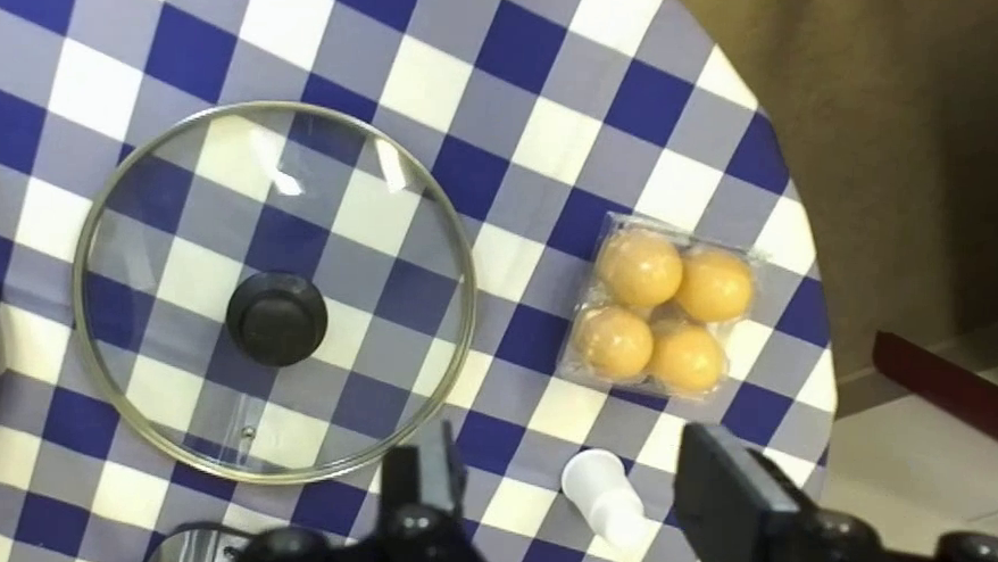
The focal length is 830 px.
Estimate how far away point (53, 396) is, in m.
0.547
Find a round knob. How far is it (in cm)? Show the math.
Position in the image: (279, 308)
Edge pixels: (226, 319), (326, 319)
Apparent size = 326 - 226 = 100 px
Real size ≈ 5.9 cm
Distance from the camera = focal length × real size / apparent size = 830 × 5.9 / 100 = 49.0 cm
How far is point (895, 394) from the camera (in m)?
1.369
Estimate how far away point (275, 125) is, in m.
0.494
